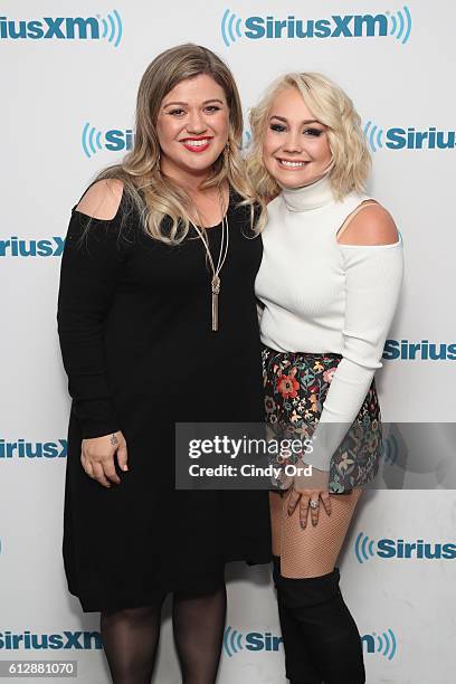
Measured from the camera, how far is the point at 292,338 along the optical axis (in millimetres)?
1593

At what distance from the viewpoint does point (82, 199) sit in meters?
1.50

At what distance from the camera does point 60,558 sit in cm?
201

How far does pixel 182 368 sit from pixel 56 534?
0.73 m

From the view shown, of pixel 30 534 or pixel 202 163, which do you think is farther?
pixel 30 534

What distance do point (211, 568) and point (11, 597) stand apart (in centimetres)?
66

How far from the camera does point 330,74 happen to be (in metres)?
1.74

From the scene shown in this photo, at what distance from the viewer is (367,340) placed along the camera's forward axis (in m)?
1.50

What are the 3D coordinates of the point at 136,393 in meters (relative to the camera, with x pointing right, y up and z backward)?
(-0.18, -0.10, -1.54)

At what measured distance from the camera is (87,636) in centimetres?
204

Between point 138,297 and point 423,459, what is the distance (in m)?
0.87

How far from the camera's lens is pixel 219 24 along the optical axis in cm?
172

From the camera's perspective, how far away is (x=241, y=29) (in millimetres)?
1725

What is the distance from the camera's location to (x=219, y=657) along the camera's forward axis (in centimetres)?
185

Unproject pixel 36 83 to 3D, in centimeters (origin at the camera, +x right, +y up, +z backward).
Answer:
(-43, 58, -176)

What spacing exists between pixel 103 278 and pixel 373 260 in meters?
0.51

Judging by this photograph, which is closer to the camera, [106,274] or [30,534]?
[106,274]

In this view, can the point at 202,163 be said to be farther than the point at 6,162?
No

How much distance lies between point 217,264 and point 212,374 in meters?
0.22

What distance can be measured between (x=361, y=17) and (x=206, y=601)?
4.46ft

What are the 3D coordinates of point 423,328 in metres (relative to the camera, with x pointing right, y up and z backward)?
(0.47, 0.03, -1.87)
